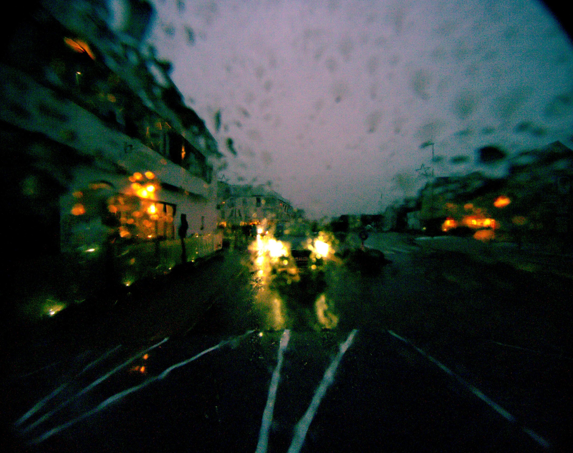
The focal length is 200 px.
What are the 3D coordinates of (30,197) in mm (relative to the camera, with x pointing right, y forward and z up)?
(-6019, 4710, 720)

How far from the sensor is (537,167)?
2694 centimetres

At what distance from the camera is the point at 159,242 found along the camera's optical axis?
9765 millimetres

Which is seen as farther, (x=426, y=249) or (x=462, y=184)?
(x=462, y=184)

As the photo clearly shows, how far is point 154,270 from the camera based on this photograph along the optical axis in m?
4.91

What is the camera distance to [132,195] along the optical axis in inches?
286

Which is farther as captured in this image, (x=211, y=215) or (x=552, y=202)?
(x=552, y=202)

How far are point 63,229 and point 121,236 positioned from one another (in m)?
6.60

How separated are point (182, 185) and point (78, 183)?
569 cm

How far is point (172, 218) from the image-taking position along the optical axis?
10.1 m

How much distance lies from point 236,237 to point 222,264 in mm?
6769

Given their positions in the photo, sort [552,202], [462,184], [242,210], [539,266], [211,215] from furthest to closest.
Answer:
[242,210], [462,184], [552,202], [211,215], [539,266]

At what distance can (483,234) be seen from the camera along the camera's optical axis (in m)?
25.7

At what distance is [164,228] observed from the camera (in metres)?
10.7

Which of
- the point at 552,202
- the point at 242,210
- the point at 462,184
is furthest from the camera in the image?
the point at 242,210

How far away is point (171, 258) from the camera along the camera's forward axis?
573 cm

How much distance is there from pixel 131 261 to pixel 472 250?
14895 mm

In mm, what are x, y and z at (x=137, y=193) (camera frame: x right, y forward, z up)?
(-5593, 7482, 1315)

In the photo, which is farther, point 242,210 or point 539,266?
point 242,210

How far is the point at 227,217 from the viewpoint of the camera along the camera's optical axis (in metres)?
54.7

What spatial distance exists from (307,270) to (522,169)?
3839 centimetres

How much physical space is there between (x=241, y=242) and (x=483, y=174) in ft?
149

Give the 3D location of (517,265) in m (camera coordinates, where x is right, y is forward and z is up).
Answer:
(7.61, 6.65, -1.22)
